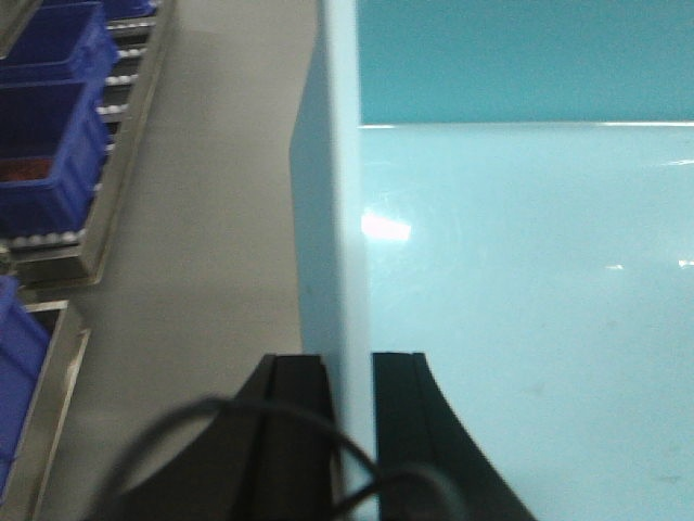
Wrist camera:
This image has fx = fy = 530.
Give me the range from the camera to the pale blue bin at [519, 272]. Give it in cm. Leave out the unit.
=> 21.1
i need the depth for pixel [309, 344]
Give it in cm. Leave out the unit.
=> 14.4
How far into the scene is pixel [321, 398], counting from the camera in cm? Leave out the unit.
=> 10.1
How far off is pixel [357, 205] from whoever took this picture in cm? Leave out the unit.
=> 10.2
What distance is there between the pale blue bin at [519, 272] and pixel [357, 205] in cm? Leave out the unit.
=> 13.1
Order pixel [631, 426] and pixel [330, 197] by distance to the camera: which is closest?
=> pixel [330, 197]
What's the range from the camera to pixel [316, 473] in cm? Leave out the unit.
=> 8.3
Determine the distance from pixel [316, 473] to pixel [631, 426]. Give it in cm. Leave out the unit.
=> 16.6
